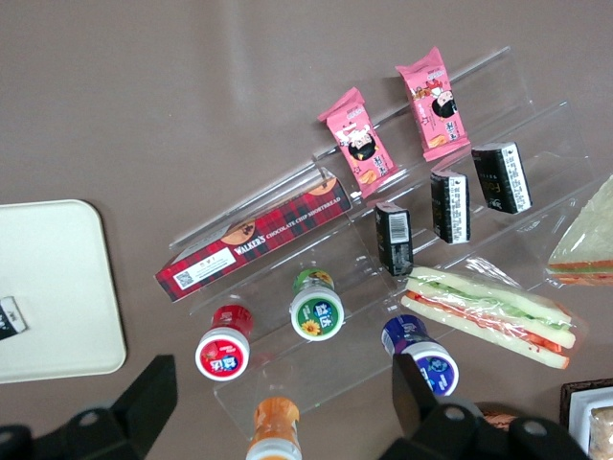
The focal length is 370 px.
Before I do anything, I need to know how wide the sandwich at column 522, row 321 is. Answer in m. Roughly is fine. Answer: I'd put it at 0.05 m.
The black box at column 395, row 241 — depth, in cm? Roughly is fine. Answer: 39 cm from the camera.
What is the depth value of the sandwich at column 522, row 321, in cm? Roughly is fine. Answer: 32 cm or so.
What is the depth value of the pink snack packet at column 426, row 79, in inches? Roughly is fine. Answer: I'd estimate 17 in.
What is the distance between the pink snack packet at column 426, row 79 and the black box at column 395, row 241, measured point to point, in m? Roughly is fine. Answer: Best guess: 0.20 m.
